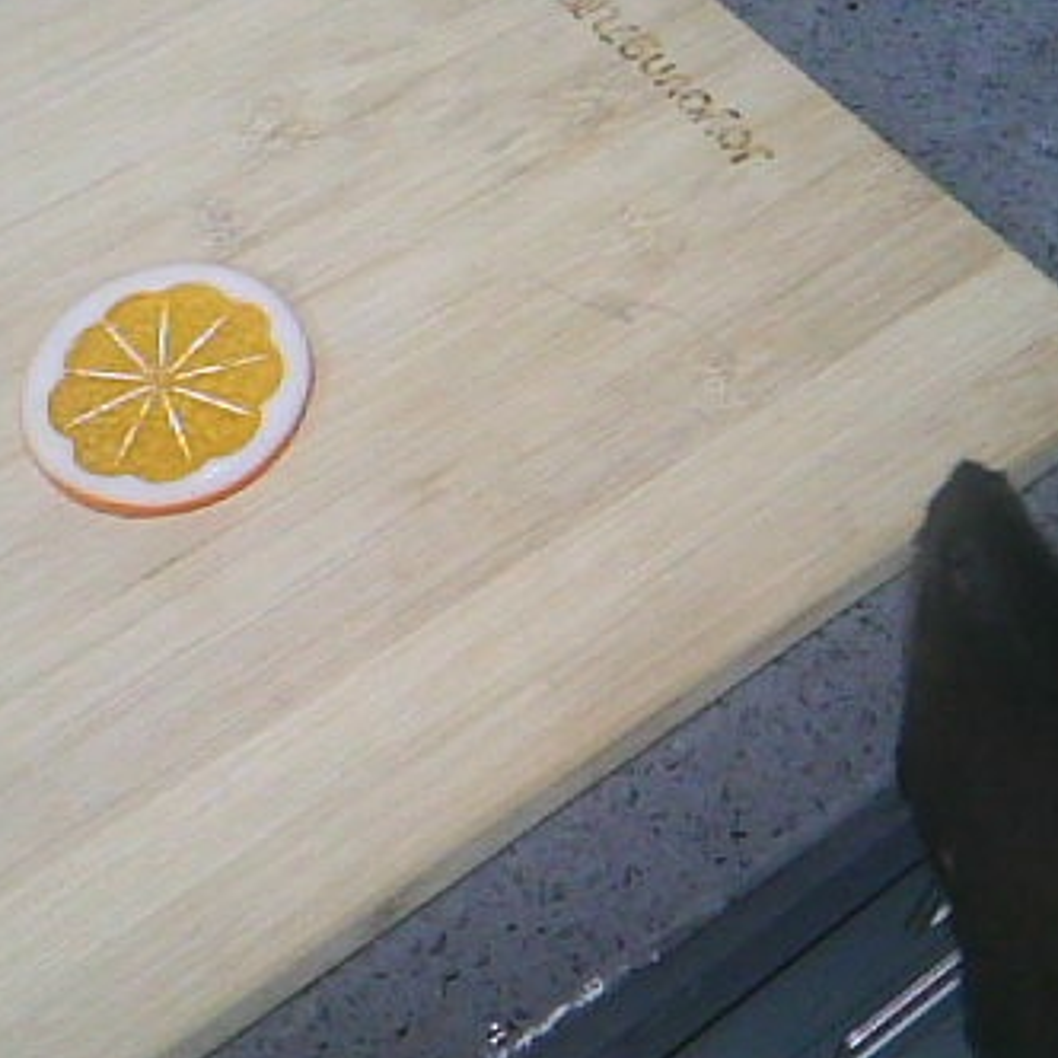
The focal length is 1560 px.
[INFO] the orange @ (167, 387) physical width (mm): 56
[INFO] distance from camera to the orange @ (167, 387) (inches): 12.1
